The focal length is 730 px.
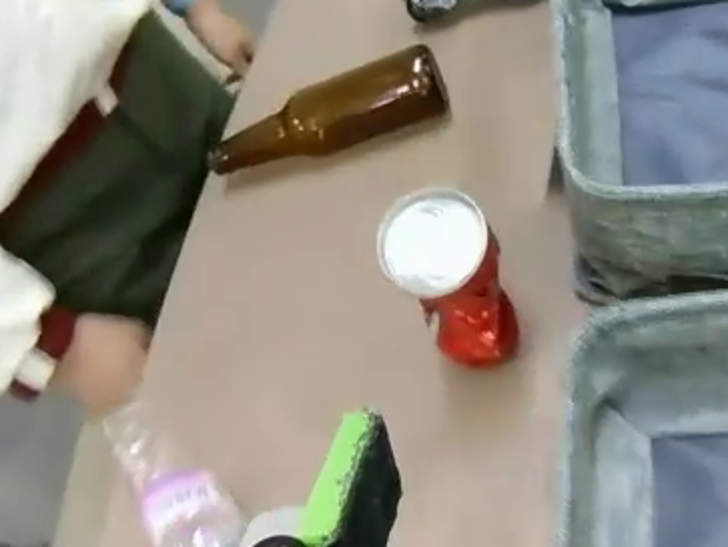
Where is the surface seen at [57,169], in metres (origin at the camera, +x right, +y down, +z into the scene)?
(-0.260, -0.083, 0.572)

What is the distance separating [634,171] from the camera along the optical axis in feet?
1.403

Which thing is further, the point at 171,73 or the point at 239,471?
the point at 171,73

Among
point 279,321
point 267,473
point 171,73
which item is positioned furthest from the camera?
point 171,73

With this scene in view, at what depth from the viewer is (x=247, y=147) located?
1.843 feet

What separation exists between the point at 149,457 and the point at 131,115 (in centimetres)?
32.0

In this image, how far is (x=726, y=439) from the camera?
0.324 metres

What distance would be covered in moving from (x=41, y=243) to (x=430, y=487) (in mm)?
397

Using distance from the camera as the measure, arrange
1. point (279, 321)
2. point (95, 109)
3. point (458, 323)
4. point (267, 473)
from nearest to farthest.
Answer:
point (458, 323) → point (267, 473) → point (279, 321) → point (95, 109)

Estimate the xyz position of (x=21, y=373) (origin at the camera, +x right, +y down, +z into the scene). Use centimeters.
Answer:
(-26.3, 7.9, 51.3)

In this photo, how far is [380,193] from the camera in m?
0.518

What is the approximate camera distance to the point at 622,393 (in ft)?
1.136

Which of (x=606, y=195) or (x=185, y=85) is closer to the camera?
(x=606, y=195)

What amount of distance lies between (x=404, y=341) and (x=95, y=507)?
1471mm

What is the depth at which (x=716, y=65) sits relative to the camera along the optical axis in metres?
0.444

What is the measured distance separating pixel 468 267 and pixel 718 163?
0.203m

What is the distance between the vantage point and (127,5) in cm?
59.3

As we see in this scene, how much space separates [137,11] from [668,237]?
49.9 centimetres

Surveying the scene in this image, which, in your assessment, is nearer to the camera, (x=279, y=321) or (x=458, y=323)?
(x=458, y=323)

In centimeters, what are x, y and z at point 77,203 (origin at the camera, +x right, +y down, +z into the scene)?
(-24.8, -5.6, 59.3)

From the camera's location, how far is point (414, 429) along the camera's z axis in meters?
0.413

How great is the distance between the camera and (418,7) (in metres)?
0.572

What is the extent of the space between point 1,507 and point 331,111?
1.488 m
